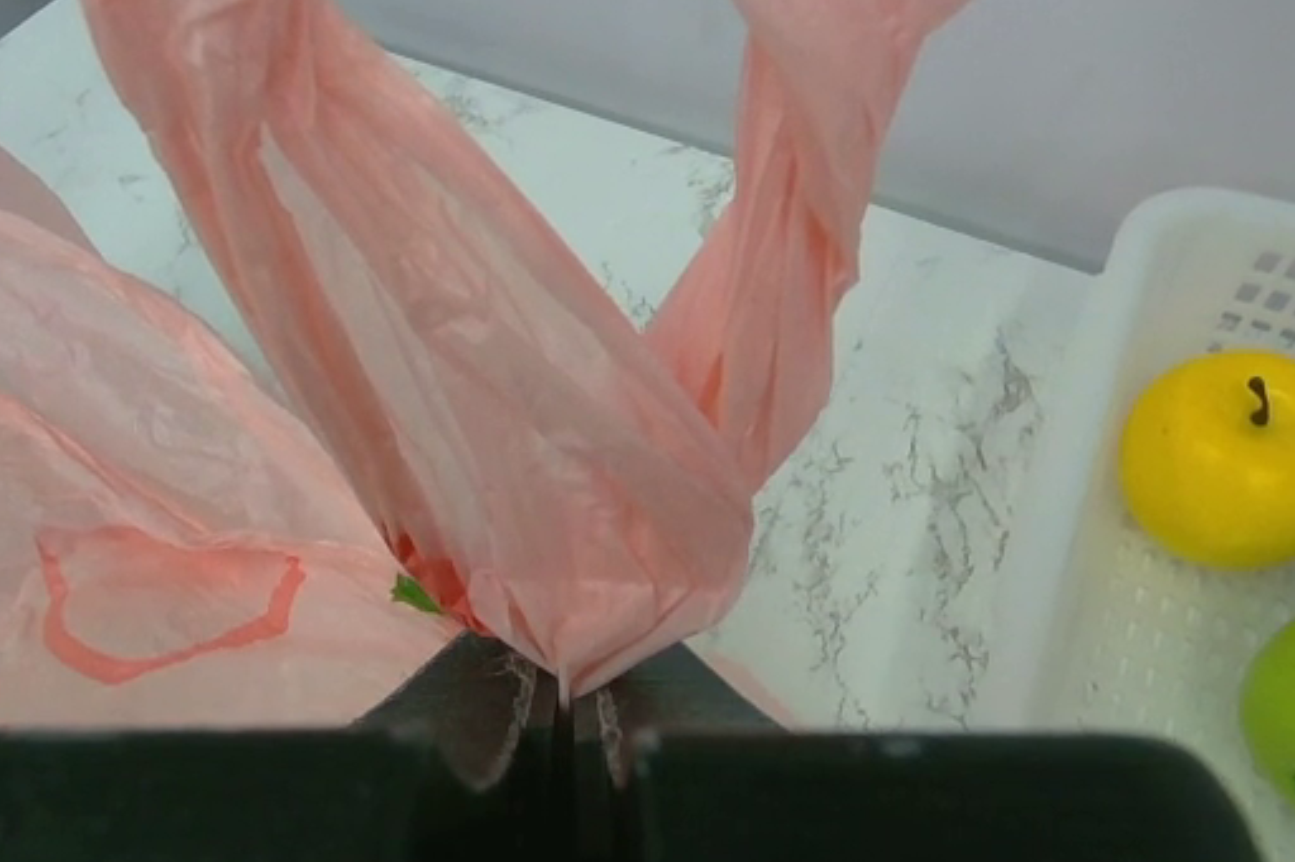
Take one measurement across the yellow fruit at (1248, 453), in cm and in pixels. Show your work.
Physical size ≈ 7.6 cm
Edges: (1248, 352), (1248, 567)
Size in pixels = 567 - 352 = 215 px
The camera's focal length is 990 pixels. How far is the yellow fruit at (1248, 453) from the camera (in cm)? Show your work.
Depth = focal length × physical size / size in pixels = 990 × 7.6 / 215 = 35.0 cm
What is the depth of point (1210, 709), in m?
0.353
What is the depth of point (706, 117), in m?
0.550
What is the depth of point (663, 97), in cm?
55.6
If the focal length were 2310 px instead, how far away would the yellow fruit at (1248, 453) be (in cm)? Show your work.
Depth = focal length × physical size / size in pixels = 2310 × 7.6 / 215 = 81.7 cm
